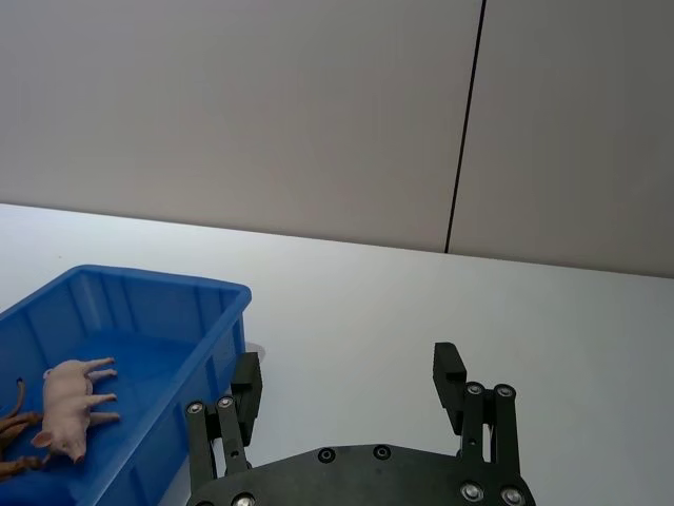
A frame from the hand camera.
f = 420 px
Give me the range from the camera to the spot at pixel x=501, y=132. 49.1 cm
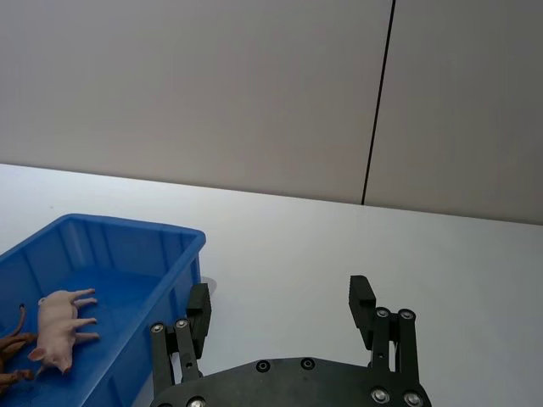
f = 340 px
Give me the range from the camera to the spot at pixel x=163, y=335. 13.4 cm
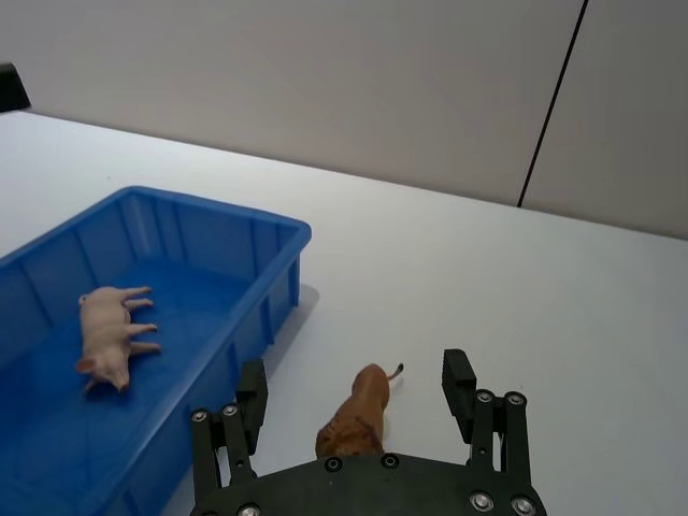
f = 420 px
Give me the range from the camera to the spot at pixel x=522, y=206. 52.7 cm
